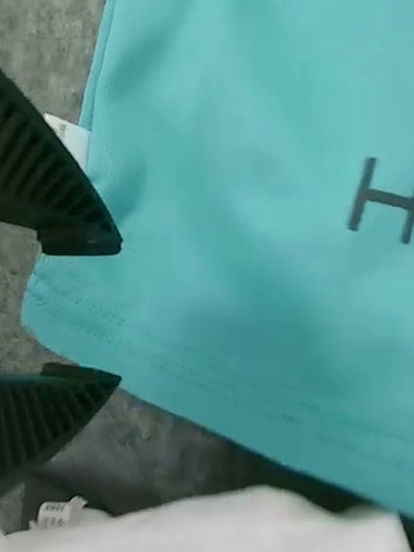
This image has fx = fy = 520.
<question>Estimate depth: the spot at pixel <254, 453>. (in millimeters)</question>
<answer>154 millimetres</answer>
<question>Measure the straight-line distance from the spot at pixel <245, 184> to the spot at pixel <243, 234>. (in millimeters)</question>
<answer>14 millimetres</answer>
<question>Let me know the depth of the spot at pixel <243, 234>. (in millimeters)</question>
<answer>150 millimetres</answer>
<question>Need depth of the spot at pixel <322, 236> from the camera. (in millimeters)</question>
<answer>143 millimetres</answer>
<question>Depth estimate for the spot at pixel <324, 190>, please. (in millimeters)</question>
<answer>143 millimetres</answer>
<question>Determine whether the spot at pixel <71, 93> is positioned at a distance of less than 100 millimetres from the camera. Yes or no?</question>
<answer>no</answer>
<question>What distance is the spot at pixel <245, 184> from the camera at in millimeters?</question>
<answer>150 millimetres</answer>
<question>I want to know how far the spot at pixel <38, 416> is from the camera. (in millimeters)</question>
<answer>100 millimetres</answer>
